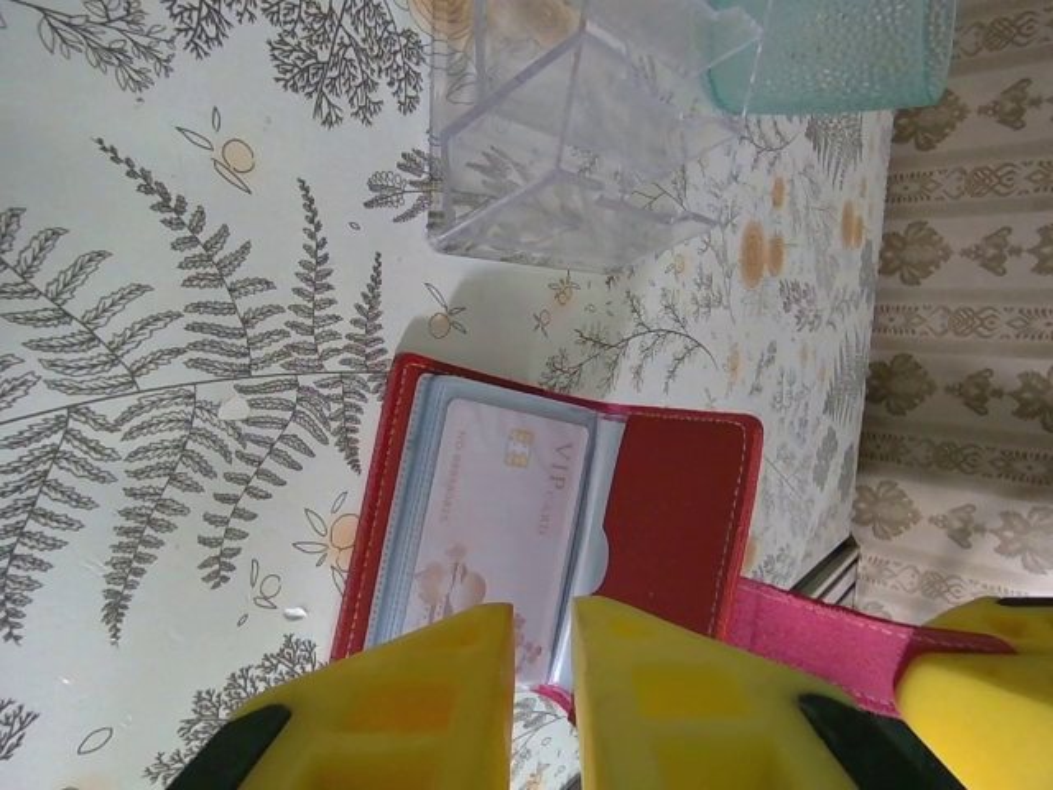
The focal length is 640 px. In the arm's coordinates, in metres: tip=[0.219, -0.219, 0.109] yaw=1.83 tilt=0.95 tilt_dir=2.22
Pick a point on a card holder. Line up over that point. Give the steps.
Card holder: pixel (655, 522)
Going straight down, the gripper lands at: (226, 513)
Error right in the image ~ 0.093 m
Error up in the image ~ -0.015 m
Image right, in the arm's axes = (cos(yaw), sin(yaw)) = (cos(1.83), sin(1.83)) = (-0.256, 0.967)
Image up, in the arm's axes = (-sin(yaw), cos(yaw)) = (-0.967, -0.256)
Move = error right * image right + error up * image up = 0.093 * (-0.256, 0.967) + (-0.015) * (-0.967, -0.256) = (-0.009, 0.094) m
Goal = tip + move = (0.219, -0.219) + (-0.009, 0.094) = (0.210, -0.125) m
Length of the move = sqrt((-0.009)**2 + 0.094**2) = 0.094 m
Already lined up (within 0.02 m)? 0.094 >= 0.02, so no
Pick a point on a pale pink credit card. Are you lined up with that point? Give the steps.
Pale pink credit card: pixel (510, 468)
Going straight down, the gripper lands at: (226, 513)
Error right in the image ~ 0.074 m
Error up in the image ~ -0.001 m
Image right, in the arm's axes = (cos(yaw), sin(yaw)) = (cos(1.83), sin(1.83)) = (-0.256, 0.967)
Image up, in the arm's axes = (-sin(yaw), cos(yaw)) = (-0.967, -0.256)
Move = error right * image right + error up * image up = 0.074 * (-0.256, 0.967) + (-0.001) * (-0.967, -0.256) = (-0.018, 0.072) m
Goal = tip + move = (0.219, -0.219) + (-0.018, 0.072) = (0.201, -0.147) m
Length of the move = sqrt((-0.018)**2 + 0.072**2) = 0.074 m
Lined up (within 0.02 m)? 0.074 >= 0.02, so no
